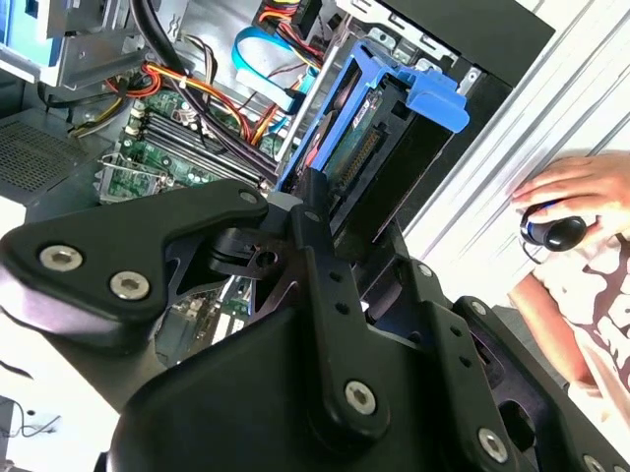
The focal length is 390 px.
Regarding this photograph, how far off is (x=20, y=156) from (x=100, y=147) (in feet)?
0.263

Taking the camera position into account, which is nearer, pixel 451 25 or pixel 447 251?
pixel 451 25

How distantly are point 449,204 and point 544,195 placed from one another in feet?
0.327

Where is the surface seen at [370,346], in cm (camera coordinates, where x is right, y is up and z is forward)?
(1.1, -2.2, 7.6)

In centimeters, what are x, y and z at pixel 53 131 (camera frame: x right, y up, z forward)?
(-26.4, 10.4, 39.2)

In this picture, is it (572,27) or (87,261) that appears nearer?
(87,261)

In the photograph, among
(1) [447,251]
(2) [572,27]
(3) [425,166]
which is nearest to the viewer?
(3) [425,166]

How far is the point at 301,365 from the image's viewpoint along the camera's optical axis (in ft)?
0.239

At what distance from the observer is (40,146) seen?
36.4cm

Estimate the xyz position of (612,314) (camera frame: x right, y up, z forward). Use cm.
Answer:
(46.1, -12.4, 59.4)

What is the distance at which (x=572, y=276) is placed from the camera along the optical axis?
0.653m

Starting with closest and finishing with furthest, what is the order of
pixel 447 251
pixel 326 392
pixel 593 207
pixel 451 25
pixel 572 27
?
pixel 326 392 < pixel 451 25 < pixel 572 27 < pixel 593 207 < pixel 447 251

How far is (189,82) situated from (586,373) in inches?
29.46

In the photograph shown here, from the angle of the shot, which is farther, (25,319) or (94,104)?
(94,104)

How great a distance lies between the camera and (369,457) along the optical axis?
0.204 feet

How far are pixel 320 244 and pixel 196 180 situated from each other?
1.192ft

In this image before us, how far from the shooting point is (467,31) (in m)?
0.216

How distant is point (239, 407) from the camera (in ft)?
0.197

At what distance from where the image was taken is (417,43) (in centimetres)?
22.4

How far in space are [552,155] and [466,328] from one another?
42.0 centimetres

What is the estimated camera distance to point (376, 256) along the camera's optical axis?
0.451 ft

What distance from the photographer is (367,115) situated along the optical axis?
132 millimetres
